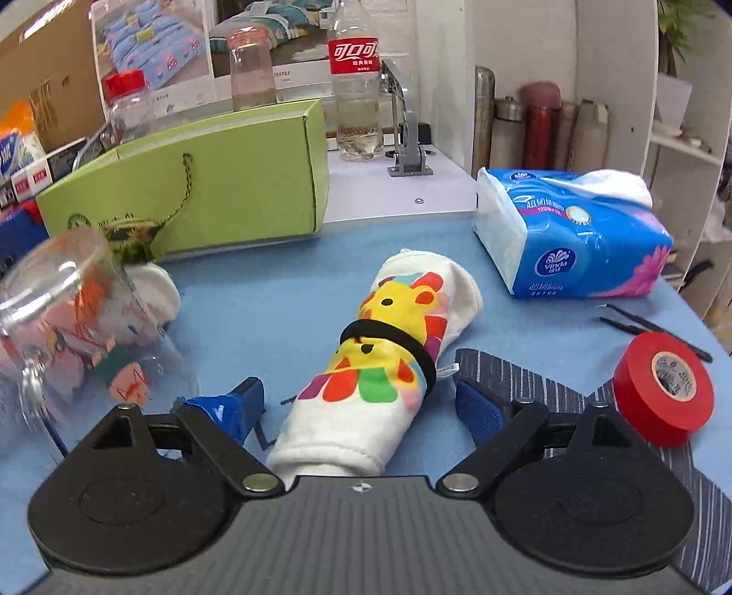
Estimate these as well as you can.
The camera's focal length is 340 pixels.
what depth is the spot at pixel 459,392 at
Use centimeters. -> Approximately 14 centimeters.
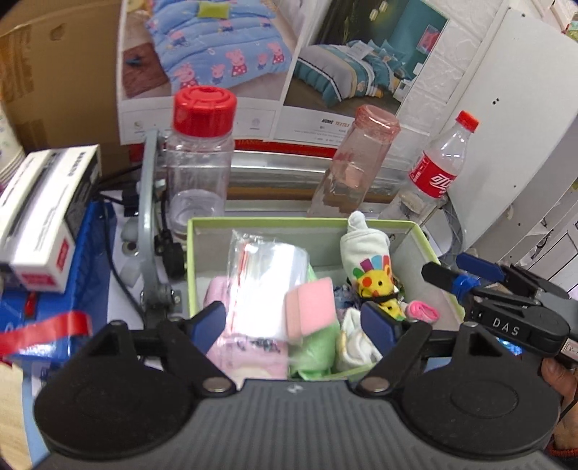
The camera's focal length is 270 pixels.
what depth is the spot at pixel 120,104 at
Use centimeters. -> Approximately 23 centimeters.
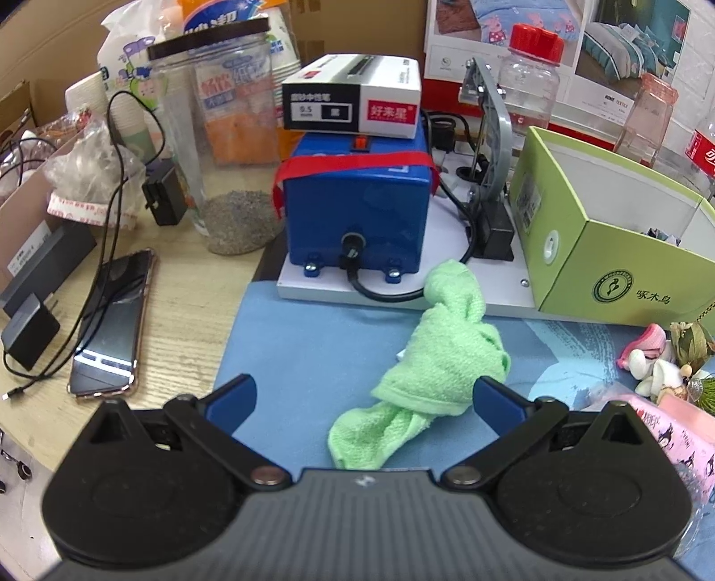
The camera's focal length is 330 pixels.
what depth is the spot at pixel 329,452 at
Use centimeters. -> Approximately 18 centimeters.
